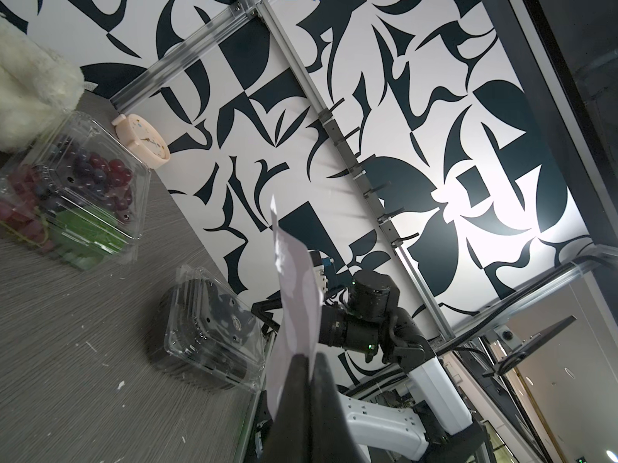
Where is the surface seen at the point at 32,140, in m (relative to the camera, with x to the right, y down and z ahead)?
(-0.349, -0.108, 0.315)

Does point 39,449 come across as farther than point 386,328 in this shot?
No

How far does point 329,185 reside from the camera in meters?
0.732

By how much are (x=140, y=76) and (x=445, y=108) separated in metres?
0.819

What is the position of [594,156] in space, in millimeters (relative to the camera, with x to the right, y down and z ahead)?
(1865, -461, 1709)

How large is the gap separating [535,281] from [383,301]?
65.8 cm

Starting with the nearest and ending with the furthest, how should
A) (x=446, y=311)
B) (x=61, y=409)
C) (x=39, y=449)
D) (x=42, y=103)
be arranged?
1. (x=39, y=449)
2. (x=61, y=409)
3. (x=42, y=103)
4. (x=446, y=311)

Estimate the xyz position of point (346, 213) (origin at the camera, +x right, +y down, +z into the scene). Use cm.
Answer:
(10.7, -5.1, 74.5)

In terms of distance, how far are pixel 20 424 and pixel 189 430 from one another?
203mm

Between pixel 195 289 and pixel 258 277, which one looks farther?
pixel 258 277

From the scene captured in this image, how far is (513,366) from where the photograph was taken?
634 millimetres

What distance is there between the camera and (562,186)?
2.367 feet

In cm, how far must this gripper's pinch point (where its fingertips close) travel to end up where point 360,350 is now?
34.8

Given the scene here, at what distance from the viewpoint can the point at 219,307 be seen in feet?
1.461

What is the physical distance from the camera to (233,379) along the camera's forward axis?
1.418 ft

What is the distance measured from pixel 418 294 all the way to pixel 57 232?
806 mm

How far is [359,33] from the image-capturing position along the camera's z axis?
2.206 ft

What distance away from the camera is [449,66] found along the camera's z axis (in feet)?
2.242

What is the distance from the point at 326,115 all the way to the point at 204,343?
571 millimetres

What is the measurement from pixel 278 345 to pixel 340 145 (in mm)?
658

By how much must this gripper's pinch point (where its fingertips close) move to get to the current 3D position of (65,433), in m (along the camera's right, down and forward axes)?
(-0.237, 0.137, 0.157)

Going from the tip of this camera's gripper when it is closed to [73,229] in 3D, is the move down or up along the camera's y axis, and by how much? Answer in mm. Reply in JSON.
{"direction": "up", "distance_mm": 50}

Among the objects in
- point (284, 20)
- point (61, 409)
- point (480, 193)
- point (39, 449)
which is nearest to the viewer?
point (39, 449)

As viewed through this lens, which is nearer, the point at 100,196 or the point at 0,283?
the point at 0,283

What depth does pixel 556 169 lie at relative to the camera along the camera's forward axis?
71.5 centimetres

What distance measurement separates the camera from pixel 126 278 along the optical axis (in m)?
0.409

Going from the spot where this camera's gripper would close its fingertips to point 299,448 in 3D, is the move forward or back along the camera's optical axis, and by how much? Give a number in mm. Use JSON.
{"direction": "back", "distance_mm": 38}
